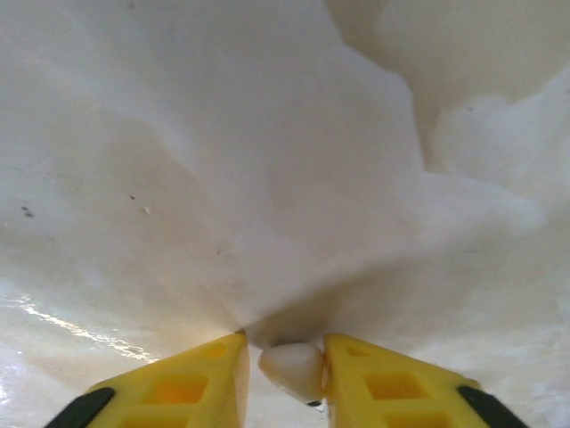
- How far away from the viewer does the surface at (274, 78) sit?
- 46 millimetres.
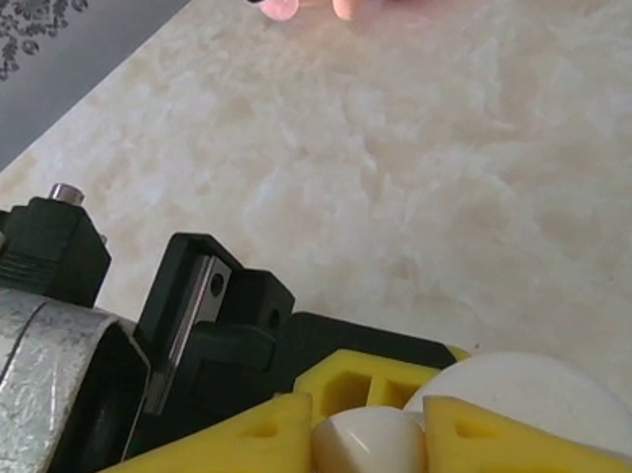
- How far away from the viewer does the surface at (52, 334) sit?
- 84 millimetres.
